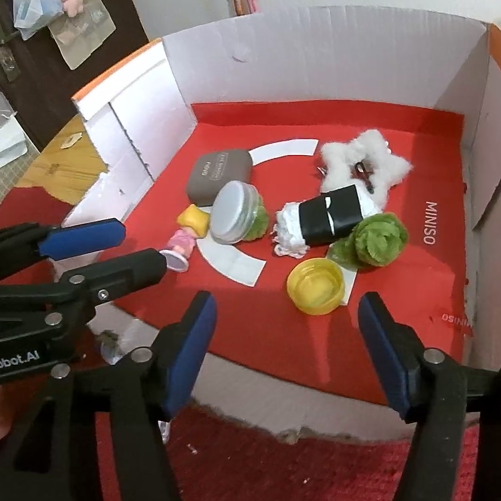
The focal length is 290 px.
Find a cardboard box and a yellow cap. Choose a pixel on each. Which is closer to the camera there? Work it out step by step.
Cardboard box: at (335, 57), depth: about 19.7 cm
Yellow cap: at (316, 286), depth: about 15.4 cm
Compare the depths: 15.4 < 19.7
Answer: yellow cap
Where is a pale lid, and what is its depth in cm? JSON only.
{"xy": [233, 212], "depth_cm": 17.4}
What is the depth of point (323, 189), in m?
0.194
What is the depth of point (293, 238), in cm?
16.5
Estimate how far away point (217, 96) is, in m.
0.260
